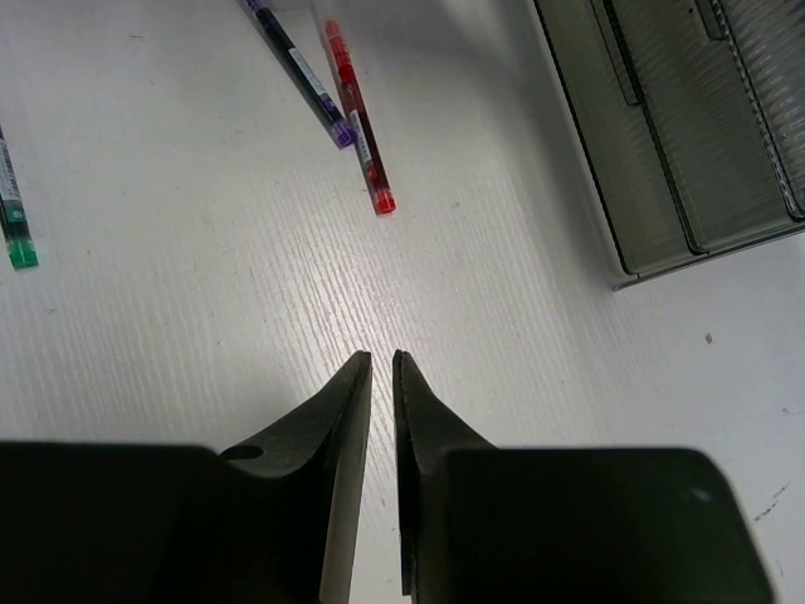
[request] Please find the distance between the red pen at pixel (384, 201) and the gripper's fingertips. Answer in centimetres. Leave out the unit.
[reply] 13.6
